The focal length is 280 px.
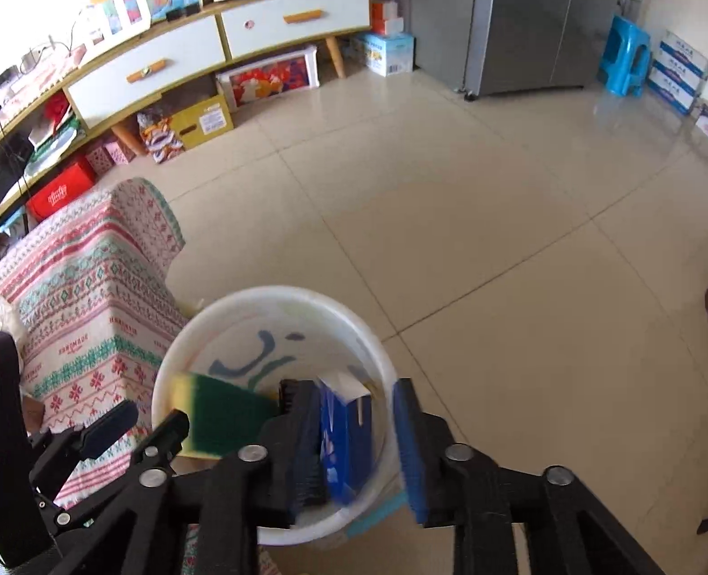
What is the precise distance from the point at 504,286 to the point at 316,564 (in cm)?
68.4

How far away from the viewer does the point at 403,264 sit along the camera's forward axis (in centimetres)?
68.2

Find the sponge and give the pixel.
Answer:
[220, 415]

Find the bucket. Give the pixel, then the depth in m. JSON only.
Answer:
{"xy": [202, 321], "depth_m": 0.261}

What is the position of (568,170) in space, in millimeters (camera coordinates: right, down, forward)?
(752, -415, 870)

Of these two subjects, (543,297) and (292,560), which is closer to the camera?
(292,560)

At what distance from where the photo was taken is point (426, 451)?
0.077 metres

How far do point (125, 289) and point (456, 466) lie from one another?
1.216 ft

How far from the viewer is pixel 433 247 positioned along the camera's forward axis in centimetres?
70.4

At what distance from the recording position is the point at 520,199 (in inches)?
31.19

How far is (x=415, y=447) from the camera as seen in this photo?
0.079 meters

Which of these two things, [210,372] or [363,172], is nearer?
[210,372]

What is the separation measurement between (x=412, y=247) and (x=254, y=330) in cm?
49.2

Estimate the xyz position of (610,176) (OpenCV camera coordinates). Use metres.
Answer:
(0.988, -0.437, 0.870)

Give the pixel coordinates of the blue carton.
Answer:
(346, 442)

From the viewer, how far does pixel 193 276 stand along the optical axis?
26.74 inches

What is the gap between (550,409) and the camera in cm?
51.2

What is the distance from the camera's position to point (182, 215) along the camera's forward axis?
2.572 ft

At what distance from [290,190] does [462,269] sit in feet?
1.588
